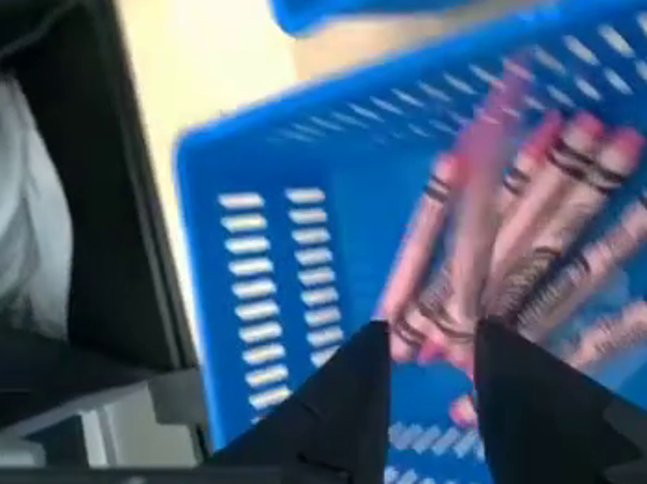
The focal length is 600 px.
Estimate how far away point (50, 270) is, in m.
0.319
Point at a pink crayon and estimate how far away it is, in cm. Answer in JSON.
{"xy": [620, 329], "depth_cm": 15.0}
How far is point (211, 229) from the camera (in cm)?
18.0
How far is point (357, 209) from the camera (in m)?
0.208
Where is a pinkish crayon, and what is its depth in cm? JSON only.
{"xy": [583, 204], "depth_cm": 14.9}
